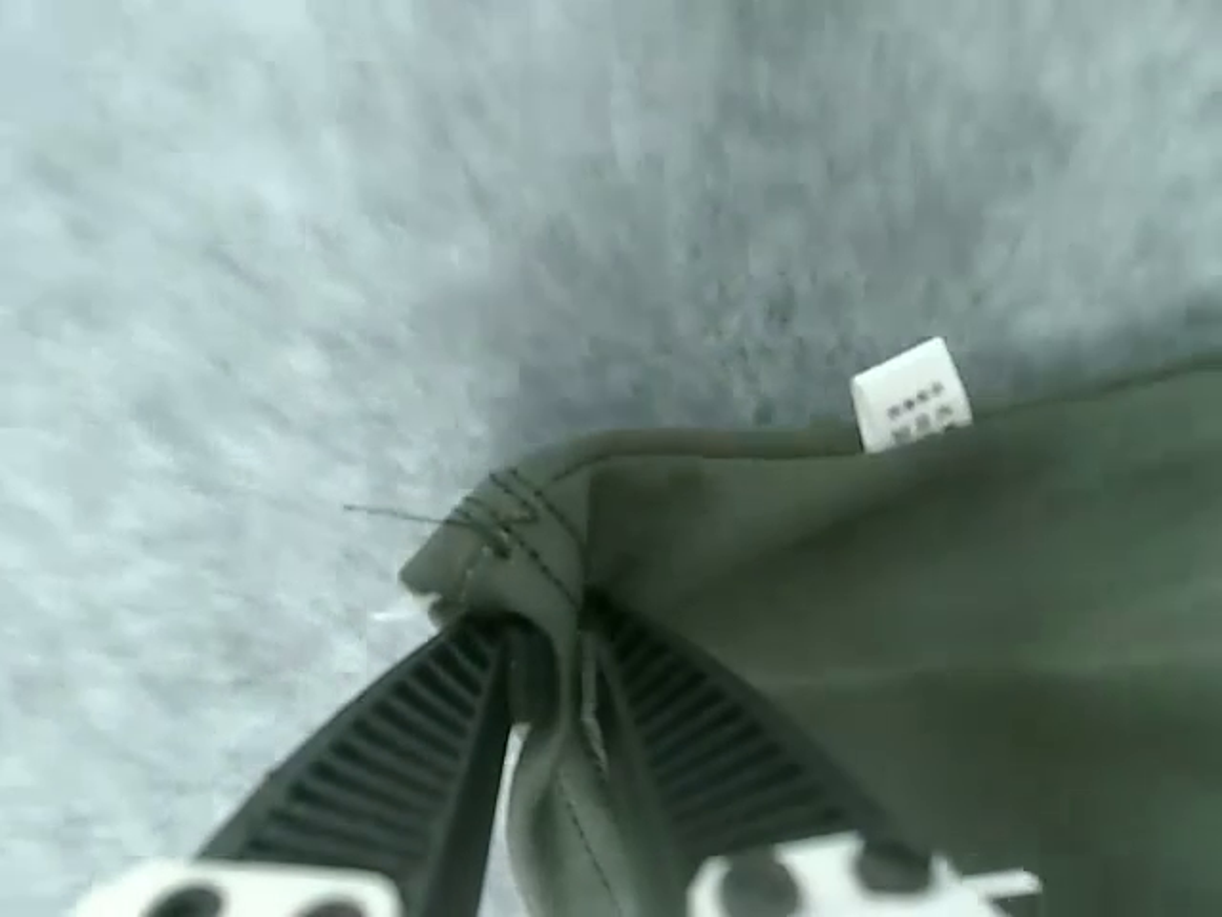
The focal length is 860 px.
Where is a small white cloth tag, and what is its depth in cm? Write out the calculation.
Location: (911, 396)
Edge pixels: (855, 410), (959, 378)
Span in pixels = √((959 - 855)² + (410 - 378)²) = 109 px
Actual span ≈ 1.7 cm
Distance from the camera = focal length × actual span / span in pixels = 860 × 1.7 / 109 = 13.4 cm
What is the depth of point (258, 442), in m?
0.15
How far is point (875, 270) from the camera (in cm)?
13.6
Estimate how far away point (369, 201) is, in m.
0.14
